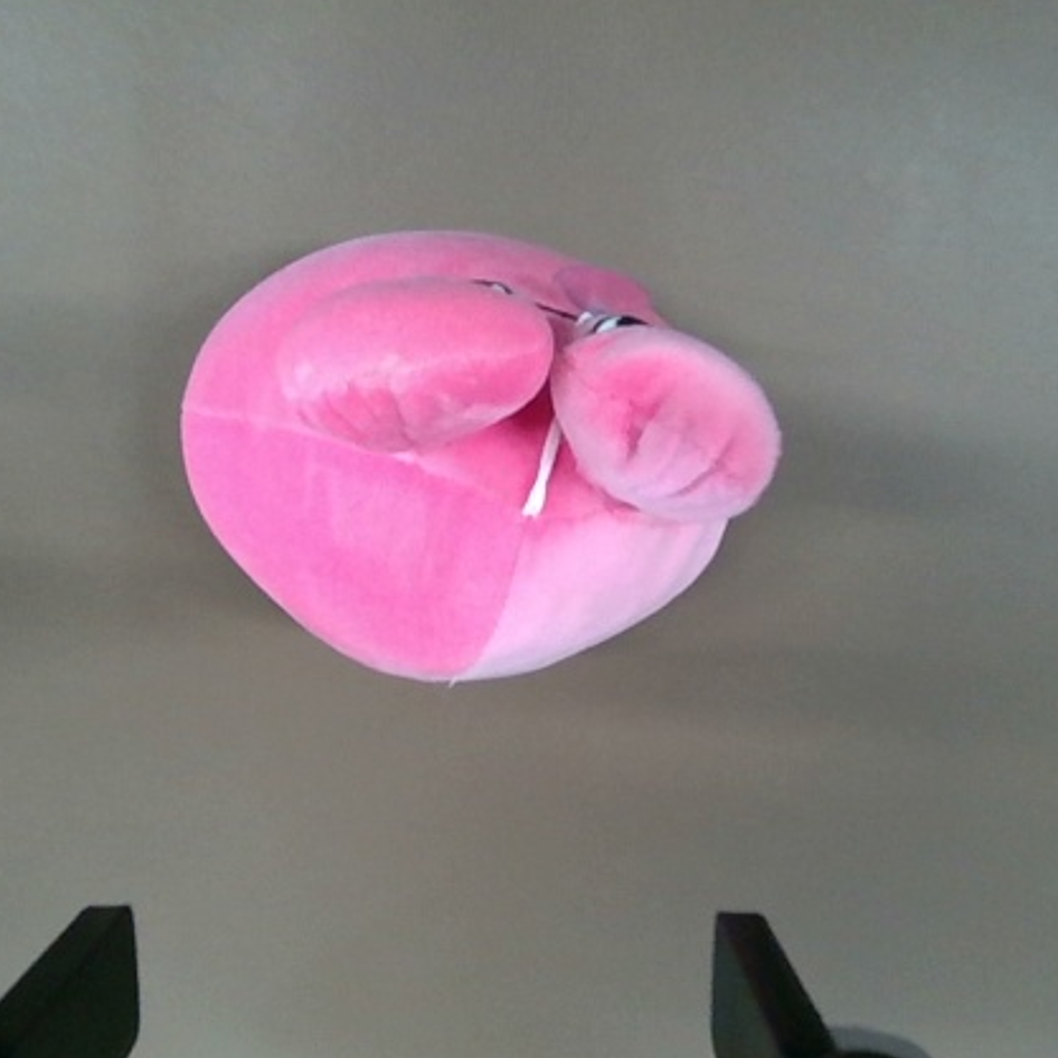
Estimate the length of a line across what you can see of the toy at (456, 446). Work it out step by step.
Real span: about 15.7 cm
Edge pixels: (257, 289), (660, 606)
Span in pixels = sqrt((660 - 257)^2 + (606 - 289)^2) = 513 px
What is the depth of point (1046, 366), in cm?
40.1
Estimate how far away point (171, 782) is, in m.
0.452
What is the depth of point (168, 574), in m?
0.419
